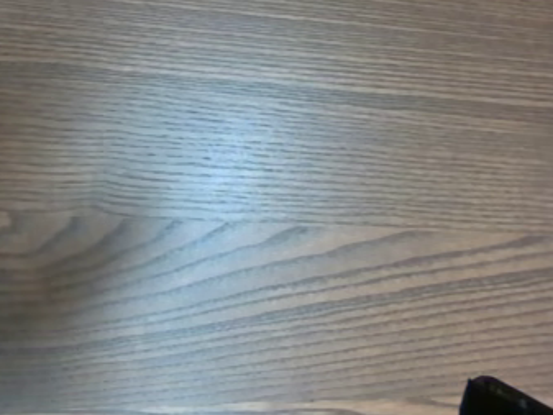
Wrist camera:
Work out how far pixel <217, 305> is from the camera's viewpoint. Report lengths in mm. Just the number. 343
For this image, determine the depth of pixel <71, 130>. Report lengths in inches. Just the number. 12.1
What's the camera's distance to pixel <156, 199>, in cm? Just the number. 32.7
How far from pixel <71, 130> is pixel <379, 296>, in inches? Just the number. 9.2
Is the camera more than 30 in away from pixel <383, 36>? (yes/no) no
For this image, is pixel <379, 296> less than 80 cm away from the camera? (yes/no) yes
